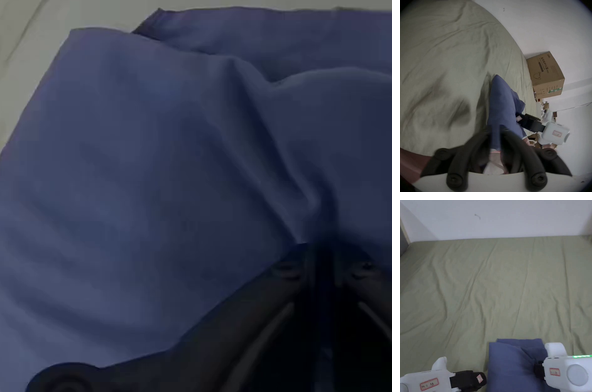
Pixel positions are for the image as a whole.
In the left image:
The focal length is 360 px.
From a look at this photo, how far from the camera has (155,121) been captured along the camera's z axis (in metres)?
0.17

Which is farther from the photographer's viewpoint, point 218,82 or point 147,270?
point 147,270

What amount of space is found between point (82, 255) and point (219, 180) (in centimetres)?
9.2

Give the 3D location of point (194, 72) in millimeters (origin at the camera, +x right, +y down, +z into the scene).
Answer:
(-2, -55, 156)

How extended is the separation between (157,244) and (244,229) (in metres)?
0.04

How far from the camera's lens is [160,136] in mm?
169

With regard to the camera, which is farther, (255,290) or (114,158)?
(114,158)

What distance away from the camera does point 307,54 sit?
0.474 ft

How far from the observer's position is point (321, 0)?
126 millimetres

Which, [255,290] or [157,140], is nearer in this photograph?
[255,290]

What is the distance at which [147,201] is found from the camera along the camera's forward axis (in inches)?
6.84

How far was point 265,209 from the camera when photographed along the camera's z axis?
0.470 ft

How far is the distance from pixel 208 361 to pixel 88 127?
0.16m

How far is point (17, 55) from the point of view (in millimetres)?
265

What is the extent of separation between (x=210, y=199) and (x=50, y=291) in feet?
0.40

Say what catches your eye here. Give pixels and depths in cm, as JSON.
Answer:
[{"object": "blue short-sleeved shirt", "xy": [214, 159], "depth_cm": 15.5}]

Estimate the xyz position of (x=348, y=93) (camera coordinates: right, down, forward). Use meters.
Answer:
(0.057, -0.038, 0.122)

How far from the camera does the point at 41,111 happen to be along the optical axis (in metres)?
0.22
